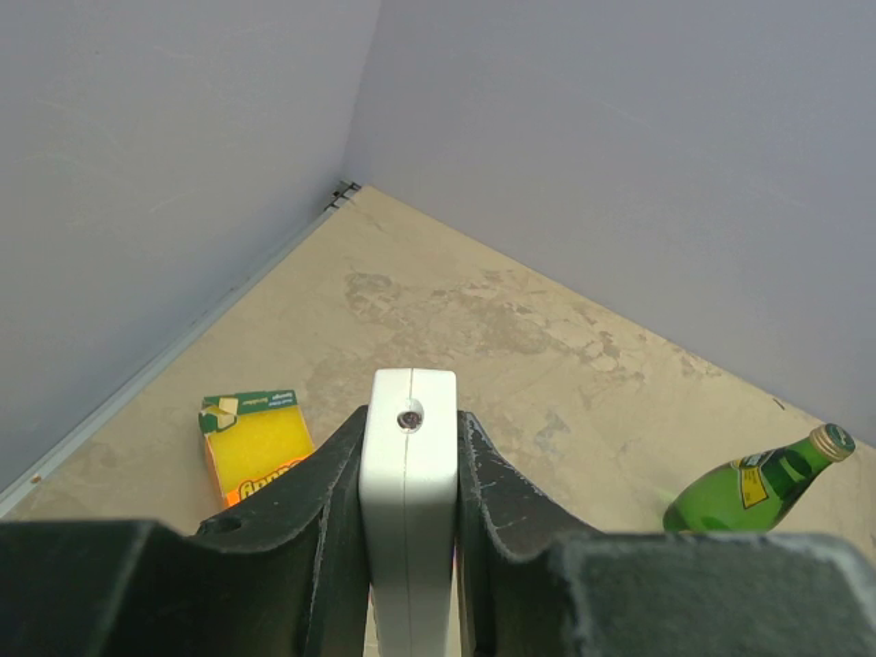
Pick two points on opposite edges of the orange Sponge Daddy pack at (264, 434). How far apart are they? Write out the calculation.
Real size ≈ 7.2 cm
Edge pixels: (209, 454), (304, 421)
Apparent size = √((304 - 209)² + (454 - 421)²) = 101 px
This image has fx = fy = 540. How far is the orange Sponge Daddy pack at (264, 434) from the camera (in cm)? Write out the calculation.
Depth = focal length · real size / apparent size = 540 · 7.2 / 101 = 38.5 cm
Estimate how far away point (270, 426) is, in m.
0.406
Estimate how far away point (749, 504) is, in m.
0.447
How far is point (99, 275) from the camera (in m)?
0.390
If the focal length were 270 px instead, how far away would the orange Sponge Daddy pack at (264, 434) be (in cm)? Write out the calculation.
Depth = focal length · real size / apparent size = 270 · 7.2 / 101 = 19.2 cm
